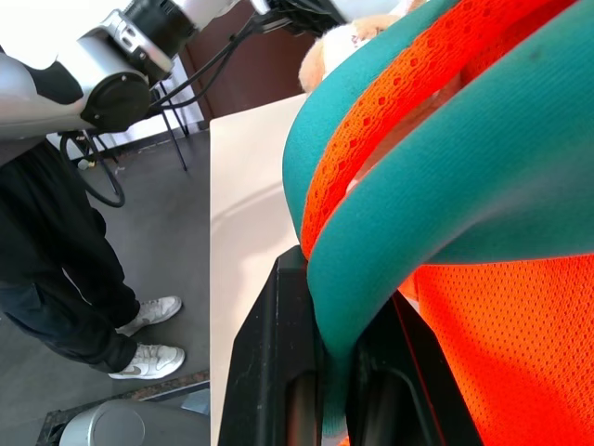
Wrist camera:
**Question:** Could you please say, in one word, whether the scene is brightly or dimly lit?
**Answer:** Brightly

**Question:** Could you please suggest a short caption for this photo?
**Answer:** Robot gripper holding colourful fabric

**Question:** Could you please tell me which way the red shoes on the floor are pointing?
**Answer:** The shoes are actually white rather than red, and their toes point roughly to the right.

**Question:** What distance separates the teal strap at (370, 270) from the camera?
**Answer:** 5.6 centimeters

